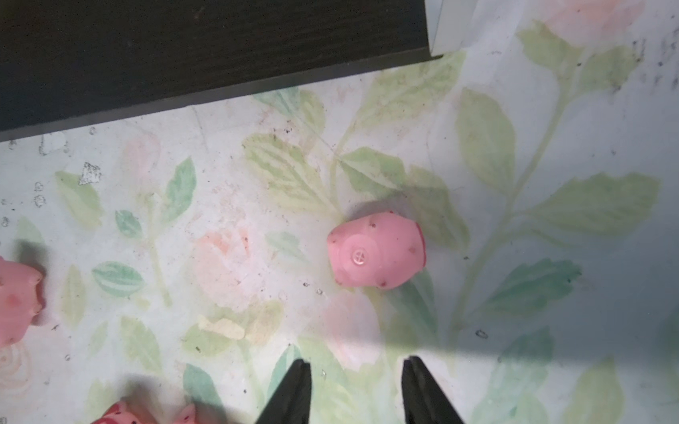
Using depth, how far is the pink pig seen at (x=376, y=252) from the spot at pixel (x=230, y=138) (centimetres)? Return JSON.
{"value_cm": 10.4}

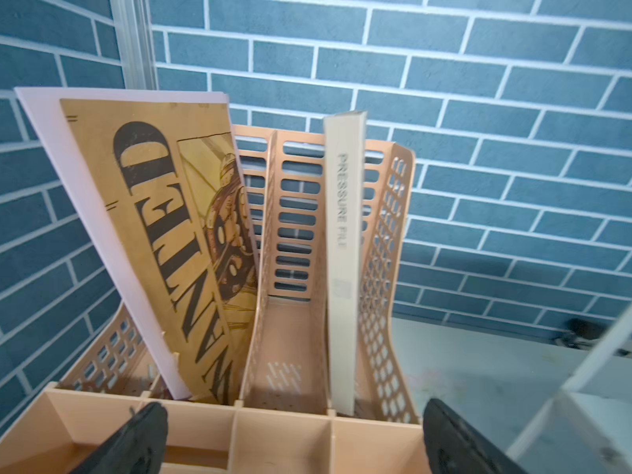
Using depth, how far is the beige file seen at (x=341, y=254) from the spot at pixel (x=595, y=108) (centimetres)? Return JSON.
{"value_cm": 44.0}

